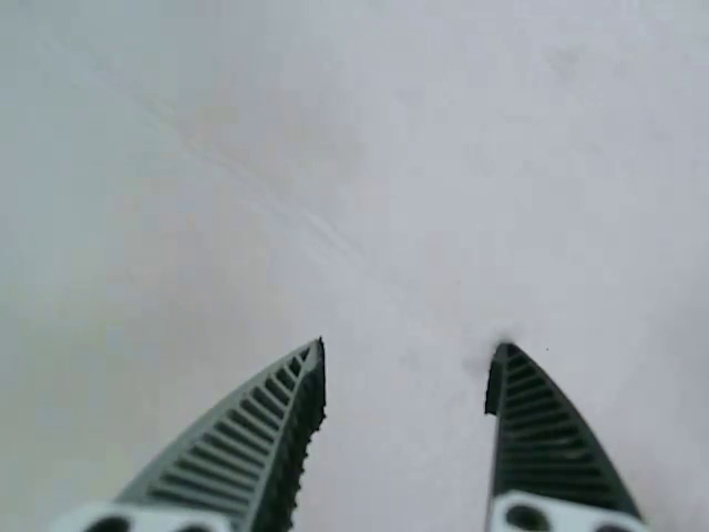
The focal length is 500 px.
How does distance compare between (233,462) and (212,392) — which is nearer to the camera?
(233,462)

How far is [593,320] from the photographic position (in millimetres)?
244

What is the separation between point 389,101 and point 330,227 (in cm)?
7.5

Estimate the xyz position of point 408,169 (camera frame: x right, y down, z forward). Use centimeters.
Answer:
(2.8, -5.1, 26.1)

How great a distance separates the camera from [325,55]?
27.3cm

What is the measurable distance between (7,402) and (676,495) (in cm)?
33.1

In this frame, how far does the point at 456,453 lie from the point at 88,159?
9.70 inches

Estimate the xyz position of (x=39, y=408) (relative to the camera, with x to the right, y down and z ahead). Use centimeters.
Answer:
(-16.1, 7.2, 25.7)

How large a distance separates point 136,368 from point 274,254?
0.297 ft

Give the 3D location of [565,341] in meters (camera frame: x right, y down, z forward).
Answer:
(0.102, 0.036, 0.243)

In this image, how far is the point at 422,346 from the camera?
0.812 ft

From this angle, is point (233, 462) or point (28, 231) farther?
point (28, 231)

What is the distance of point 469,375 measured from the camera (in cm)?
24.4

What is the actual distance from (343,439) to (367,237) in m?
0.101

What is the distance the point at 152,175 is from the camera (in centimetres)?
27.0

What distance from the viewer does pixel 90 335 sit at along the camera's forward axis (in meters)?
0.260

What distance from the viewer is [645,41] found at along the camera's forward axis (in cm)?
26.2

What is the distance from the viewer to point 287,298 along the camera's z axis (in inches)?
10.06

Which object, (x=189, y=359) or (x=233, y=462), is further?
(x=189, y=359)

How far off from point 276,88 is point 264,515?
23.7 cm

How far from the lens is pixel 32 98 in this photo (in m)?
0.281
